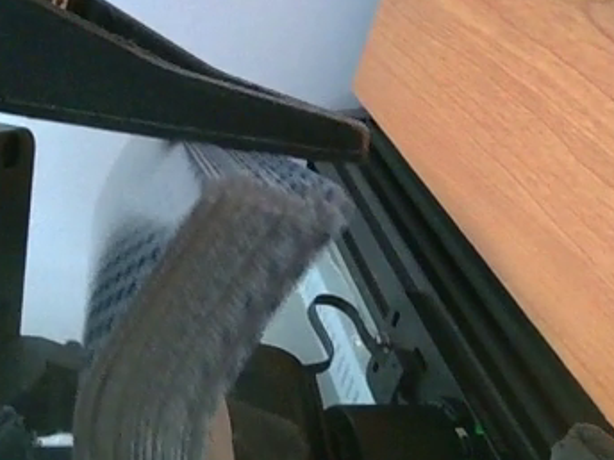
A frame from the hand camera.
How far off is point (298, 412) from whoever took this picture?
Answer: 283 millimeters
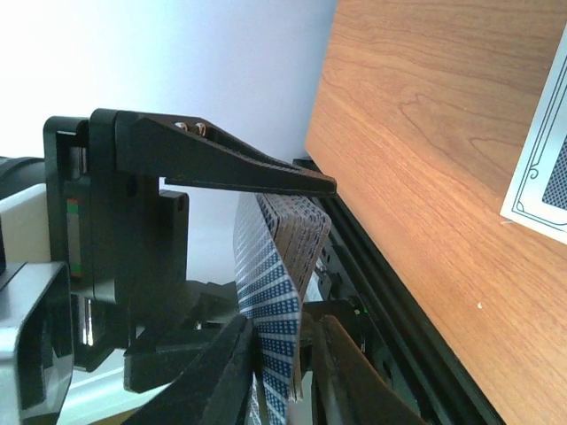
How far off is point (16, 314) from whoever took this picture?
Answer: 78 millimeters
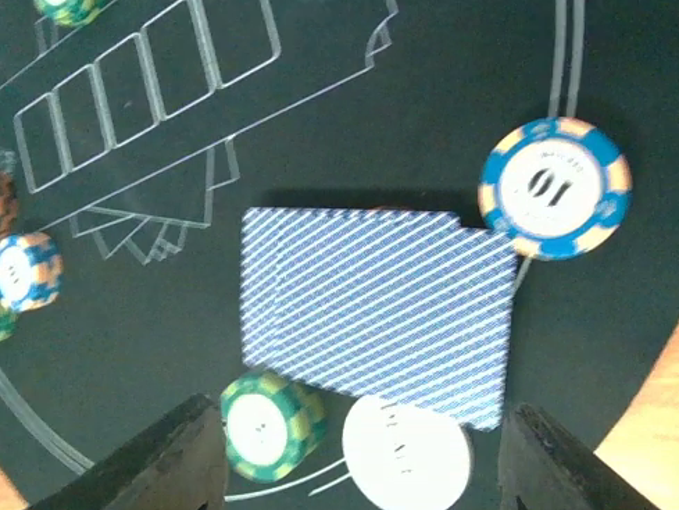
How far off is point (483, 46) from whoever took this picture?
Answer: 170 millimeters
